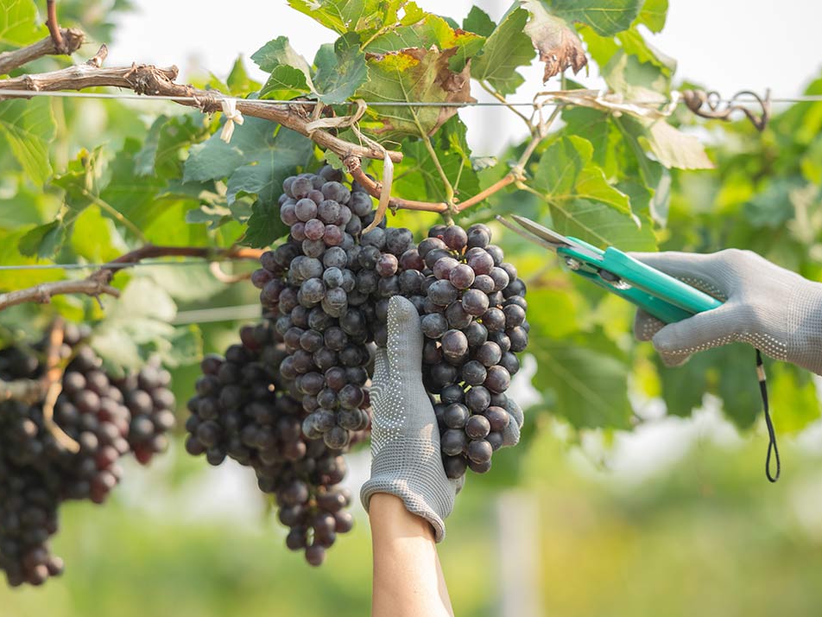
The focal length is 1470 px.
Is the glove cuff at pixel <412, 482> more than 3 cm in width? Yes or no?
Yes.

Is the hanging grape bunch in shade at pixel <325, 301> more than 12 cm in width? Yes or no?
No.

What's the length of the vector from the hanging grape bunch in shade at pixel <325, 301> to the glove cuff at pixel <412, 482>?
A string stretched from the hanging grape bunch in shade at pixel <325, 301> to the glove cuff at pixel <412, 482> would measure 14.3 cm.

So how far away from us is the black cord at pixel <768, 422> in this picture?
The black cord at pixel <768, 422> lies at roughly 112.9 cm from the camera.

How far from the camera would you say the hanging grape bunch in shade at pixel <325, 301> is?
The hanging grape bunch in shade at pixel <325, 301> is at a depth of 105.1 cm.

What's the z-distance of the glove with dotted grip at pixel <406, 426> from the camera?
The estimated depth of the glove with dotted grip at pixel <406, 426> from the camera is 103.6 cm.

